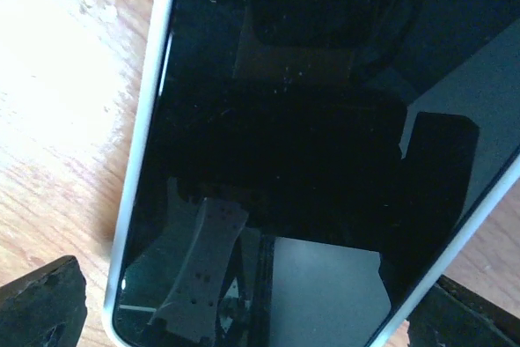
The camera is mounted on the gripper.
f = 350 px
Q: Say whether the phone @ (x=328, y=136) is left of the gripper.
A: no
